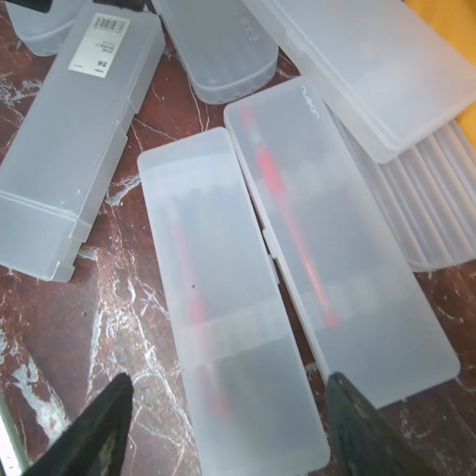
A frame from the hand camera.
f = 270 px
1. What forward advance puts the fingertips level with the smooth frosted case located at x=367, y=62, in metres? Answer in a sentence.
In the pointing direction, the distance still to close between the jaws and the smooth frosted case located at x=367, y=62 is 0.141 m.
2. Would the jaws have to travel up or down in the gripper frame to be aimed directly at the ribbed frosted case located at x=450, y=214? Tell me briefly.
It's up in the gripper's frame.
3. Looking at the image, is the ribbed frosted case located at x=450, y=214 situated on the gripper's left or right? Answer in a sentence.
To grasp the ribbed frosted case located at x=450, y=214, the jaws have to slide right.
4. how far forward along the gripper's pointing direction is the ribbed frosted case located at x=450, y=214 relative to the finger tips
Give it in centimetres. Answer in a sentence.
The approach-axis offset between the TCP and the ribbed frosted case located at x=450, y=214 is 9.4 cm.
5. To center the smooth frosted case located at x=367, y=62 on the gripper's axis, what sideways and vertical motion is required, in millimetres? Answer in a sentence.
It's 90 mm right and 104 mm up in the gripper's frame.
